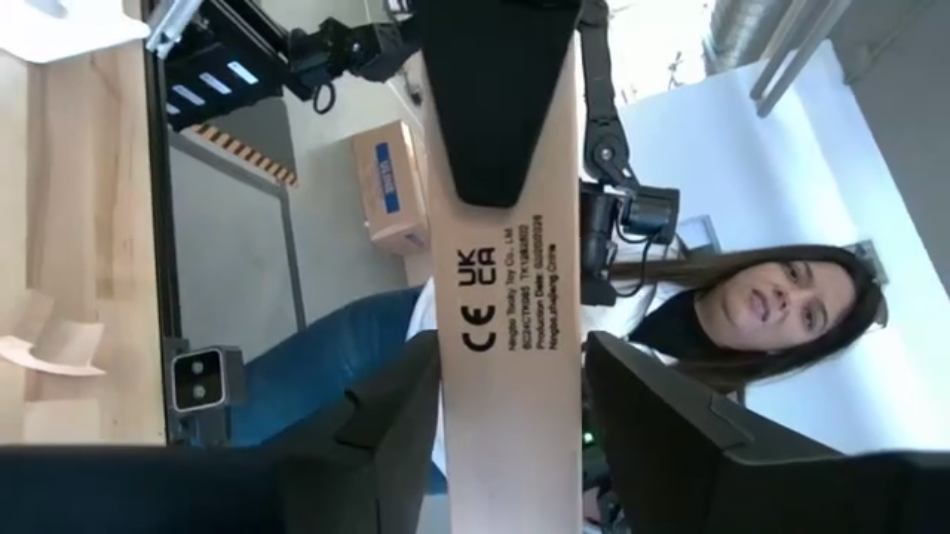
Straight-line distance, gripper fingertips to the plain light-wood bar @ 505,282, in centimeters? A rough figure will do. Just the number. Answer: 2
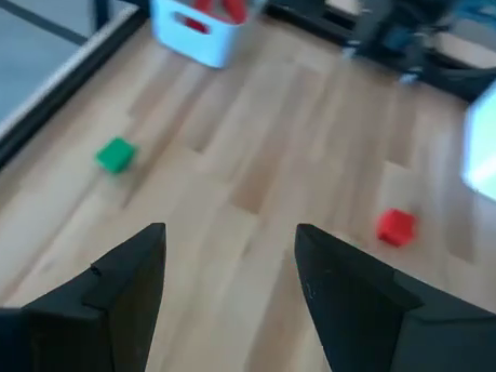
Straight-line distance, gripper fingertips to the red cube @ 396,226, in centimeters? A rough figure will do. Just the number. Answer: 36
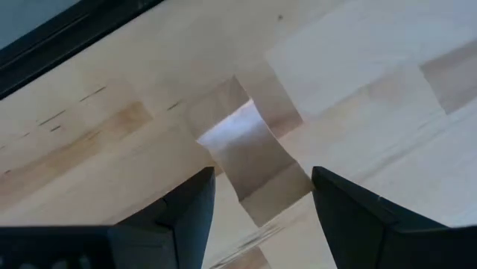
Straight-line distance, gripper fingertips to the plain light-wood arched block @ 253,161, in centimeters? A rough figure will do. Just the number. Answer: 1
